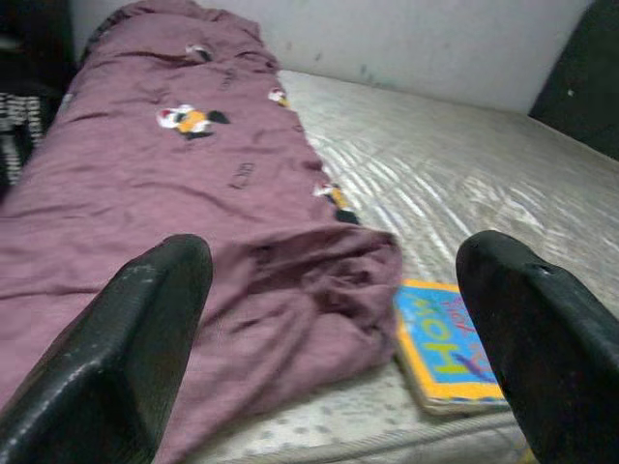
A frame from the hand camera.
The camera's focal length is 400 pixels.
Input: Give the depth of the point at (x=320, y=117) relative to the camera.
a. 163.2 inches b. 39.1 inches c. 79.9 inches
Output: b. 39.1 inches
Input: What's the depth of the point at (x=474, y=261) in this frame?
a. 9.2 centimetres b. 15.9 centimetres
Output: a. 9.2 centimetres
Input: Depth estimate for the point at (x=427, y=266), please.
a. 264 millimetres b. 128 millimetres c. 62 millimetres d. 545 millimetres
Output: d. 545 millimetres
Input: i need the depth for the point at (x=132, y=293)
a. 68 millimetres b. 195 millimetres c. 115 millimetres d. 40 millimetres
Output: a. 68 millimetres
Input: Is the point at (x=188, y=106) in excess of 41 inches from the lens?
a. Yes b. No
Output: b. No
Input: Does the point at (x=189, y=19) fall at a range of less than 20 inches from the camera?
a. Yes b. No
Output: b. No
